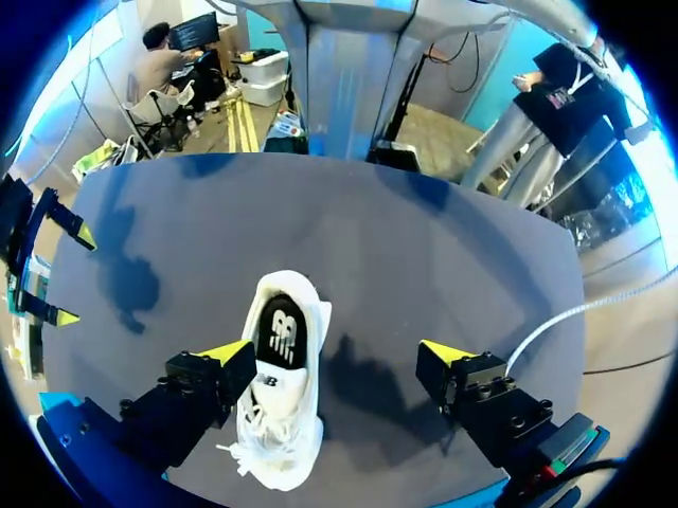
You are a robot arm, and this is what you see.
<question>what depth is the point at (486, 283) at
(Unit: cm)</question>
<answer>In camera coordinates, the point at (486, 283) has a depth of 32.9 cm.</answer>
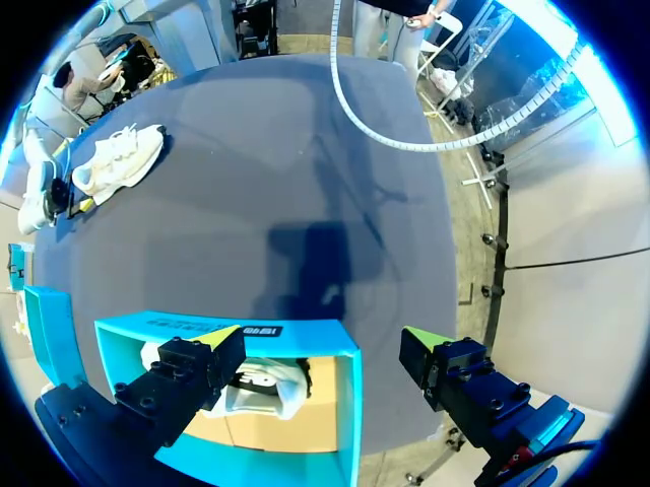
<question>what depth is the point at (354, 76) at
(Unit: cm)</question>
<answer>In camera coordinates, the point at (354, 76) has a depth of 40.0 cm.</answer>
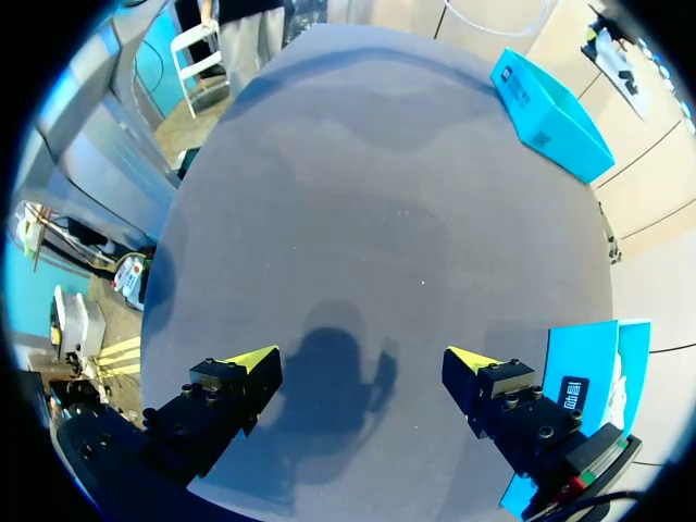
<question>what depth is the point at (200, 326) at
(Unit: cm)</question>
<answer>In camera coordinates, the point at (200, 326) has a depth of 23.3 cm.</answer>
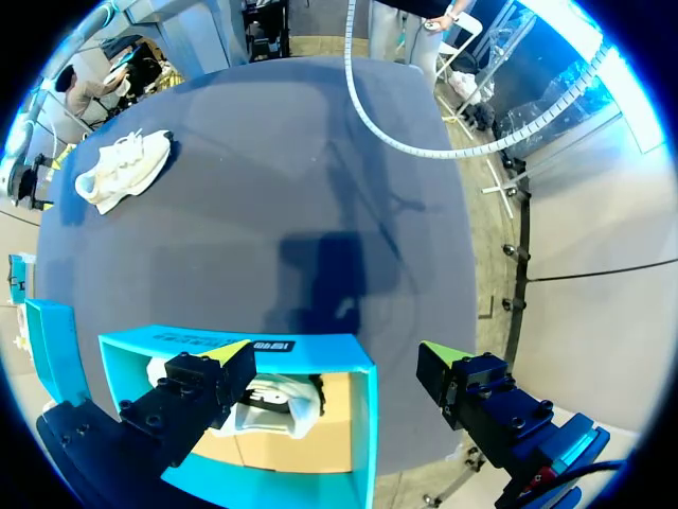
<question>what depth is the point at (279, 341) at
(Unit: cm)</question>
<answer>In camera coordinates, the point at (279, 341) has a depth of 27.1 cm.</answer>
